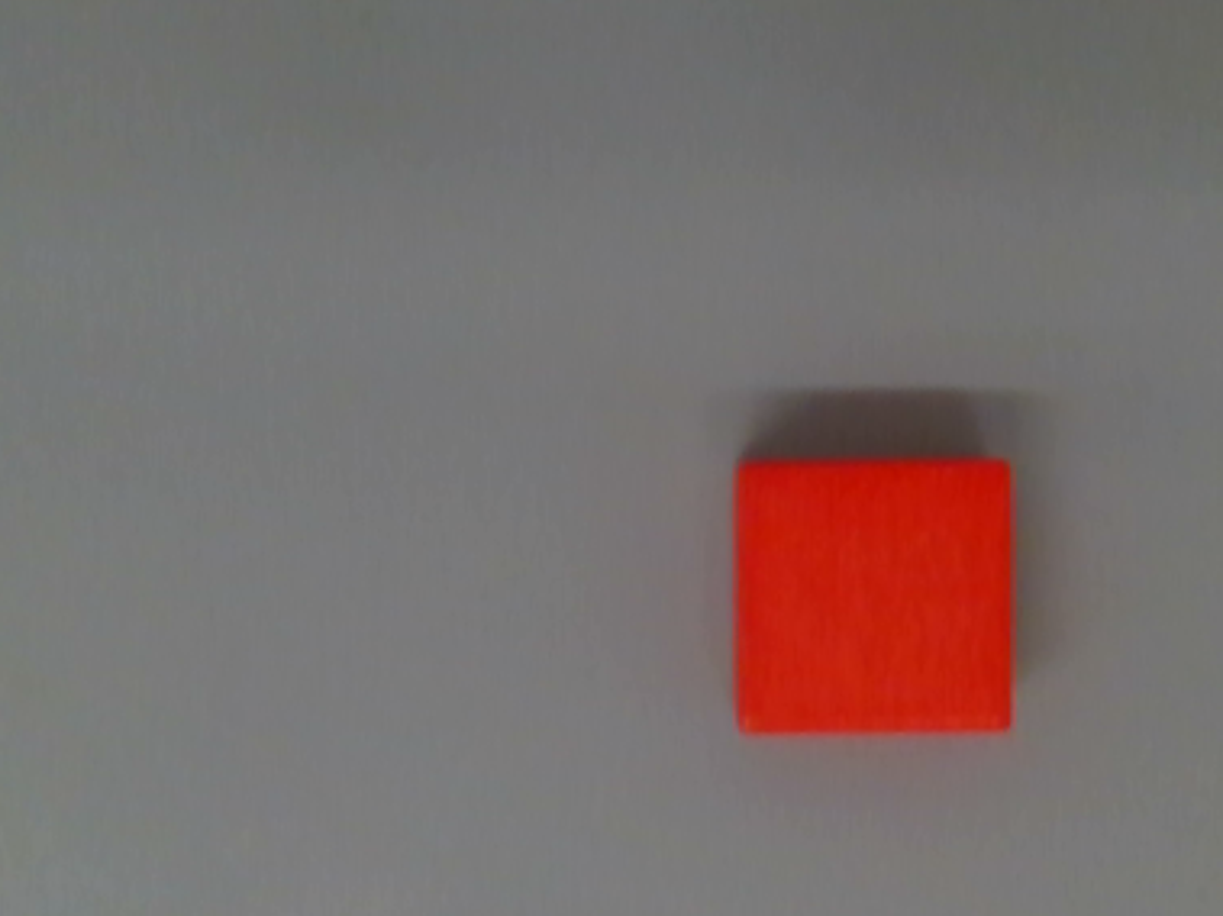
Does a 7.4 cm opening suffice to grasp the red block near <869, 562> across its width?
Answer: Yes.
